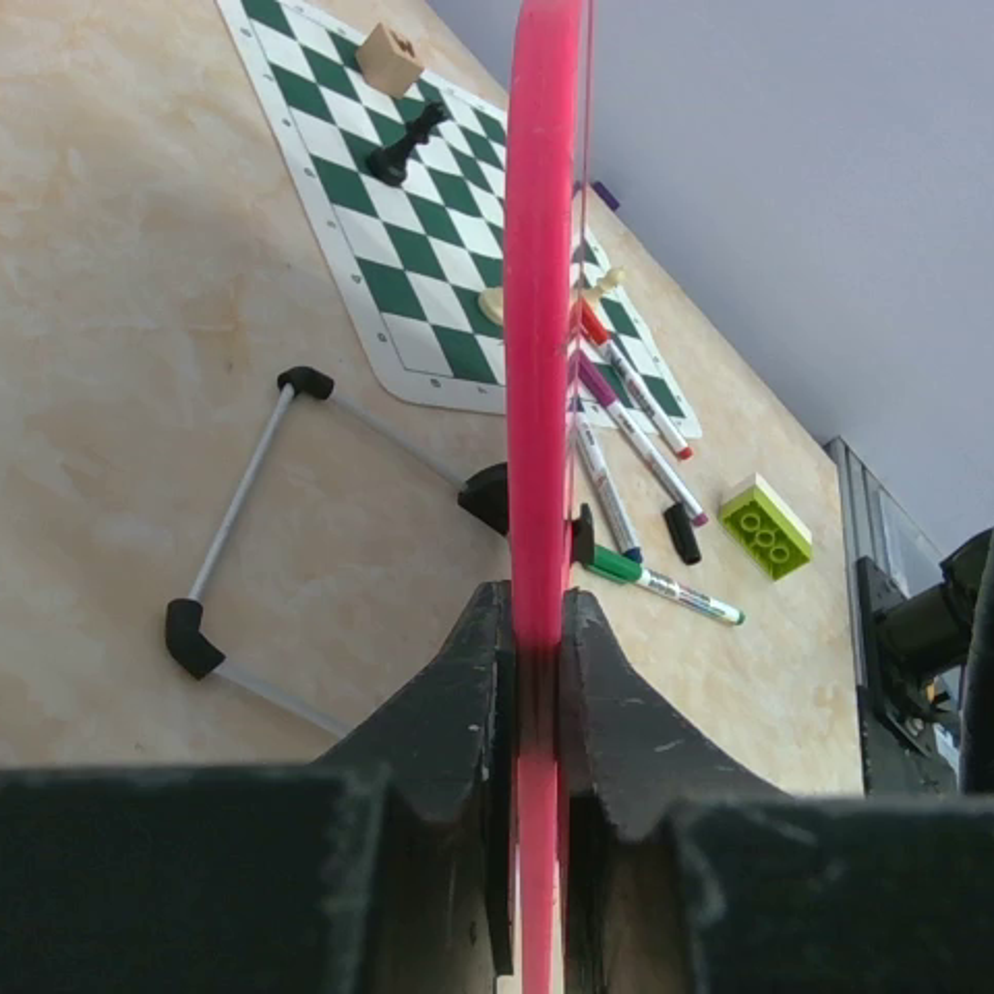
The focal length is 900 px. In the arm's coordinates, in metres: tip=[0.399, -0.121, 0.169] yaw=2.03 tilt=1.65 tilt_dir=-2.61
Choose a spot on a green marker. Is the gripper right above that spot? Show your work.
Green marker: pixel (614, 568)
Where the gripper would land: (154, 900)
Error right in the image ≈ 0.182 m
Error up in the image ≈ 0.222 m
Image right, in the arm's axes = (cos(yaw), sin(yaw)) = (cos(2.03), sin(2.03)) = (-0.443, 0.896)
Image up, in the arm's axes = (-sin(yaw), cos(yaw)) = (-0.896, -0.443)
Move = error right * image right + error up * image up = 0.182 * (-0.443, 0.896) + 0.222 * (-0.896, -0.443) = (-0.280, 0.065) m
Target = tip + move = (0.399, -0.121) + (-0.280, 0.065) = (0.119, -0.056) m
Distance to move = sqrt((-0.280)^2 + 0.065^2) = 0.287 m
Lined up (within 0.02 m)? 0.287 >= 0.02, so no
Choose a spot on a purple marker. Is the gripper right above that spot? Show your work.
Purple marker: pixel (595, 384)
Where the gripper would land: (154, 900)
Error right in the image ≈ 0.176 m
Error up in the image ≈ 0.376 m
Image right, in the arm's axes = (cos(yaw), sin(yaw)) = (cos(2.03), sin(2.03)) = (-0.443, 0.896)
Image up, in the arm's axes = (-sin(yaw), cos(yaw)) = (-0.896, -0.443)
Move = error right * image right + error up * image up = 0.176 * (-0.443, 0.896) + 0.376 * (-0.896, -0.443) = (-0.415, -0.009) m
Target = tip + move = (0.399, -0.121) + (-0.415, -0.009) = (-0.016, -0.130) m
Distance to move = sqrt((-0.415)^2 + (-0.009)^2) = 0.415 m
Lined up (within 0.02 m)? 0.415 >= 0.02, so no
